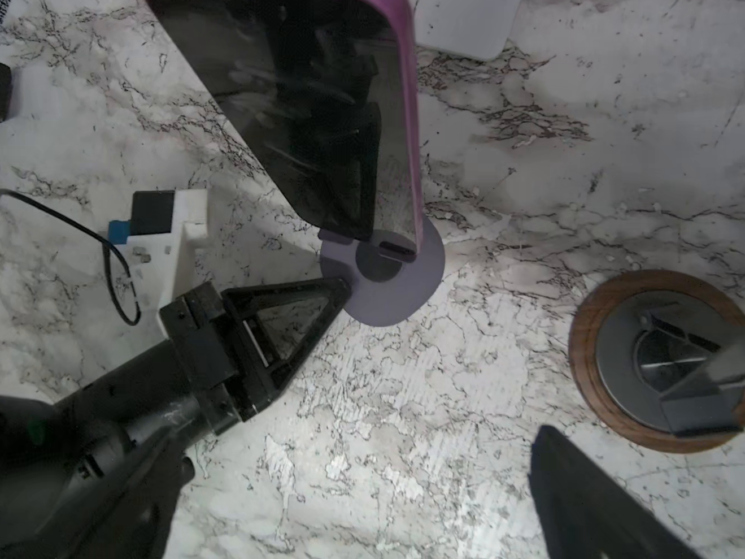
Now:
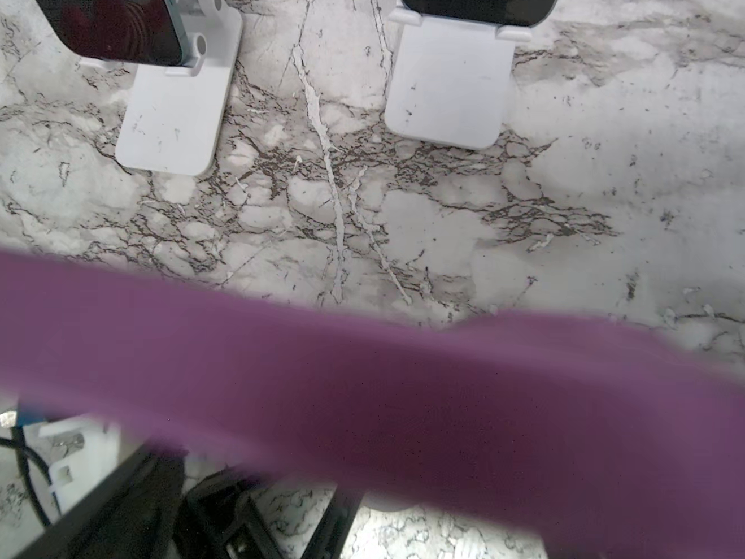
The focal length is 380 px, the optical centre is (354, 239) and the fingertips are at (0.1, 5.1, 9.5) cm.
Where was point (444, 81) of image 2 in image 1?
[464, 0]
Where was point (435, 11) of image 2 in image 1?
out of view
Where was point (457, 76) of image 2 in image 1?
out of view
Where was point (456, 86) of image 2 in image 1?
[473, 4]
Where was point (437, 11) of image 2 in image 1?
out of view
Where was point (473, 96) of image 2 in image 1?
[485, 15]
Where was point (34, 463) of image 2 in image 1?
[119, 260]
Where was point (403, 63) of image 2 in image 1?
out of view
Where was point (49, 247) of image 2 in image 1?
[150, 117]
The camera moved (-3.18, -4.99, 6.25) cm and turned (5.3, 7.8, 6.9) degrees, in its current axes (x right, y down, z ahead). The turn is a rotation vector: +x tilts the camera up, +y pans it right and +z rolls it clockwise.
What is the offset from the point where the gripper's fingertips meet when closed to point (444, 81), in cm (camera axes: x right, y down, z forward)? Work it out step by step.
In image 1: (464, 0)
Lens distortion: small
Corrected for the turn = (464, 0) rotated by (-5.3, -7.8, -6.9) degrees = (381, 44)
Disparity in x = 381 - 444 = -63 px
Pixels from centre = 381 - 354 = 27 px
Depth = (focal length * move right - pixels from centre * move ahead) / disparity = (380 * (-3.18) - 27 * 6.25) / (-63) = (-1208.4 - 168.75) / (-63) = -1377.15 / (-63) = 21.9 cm
Right of the camera ≈ 5.2 cm
Down from the camera ≈ -8.5 cm
Offset = (right, down, depth) - fingertips = (5.2, -8.5, 21.9) - (0.1, 5.1, 9.5) = (5.1, -13.6, 12.4) cm
Between the fingers? no
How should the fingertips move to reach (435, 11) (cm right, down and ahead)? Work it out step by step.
In image 1: out of view, so can't triangulate
Depth by eye ≈ 18.3 cm
Right of the camera ≈ 3.9 cm
Down from the camera ≈ -10.2 cm
Offset = (right, down, depth) - fingertips = (3.9, -10.2, 18.3) - (0.1, 5.1, 9.5) = (3.8, -15.3, 8.8) cm
Between the fingers? no
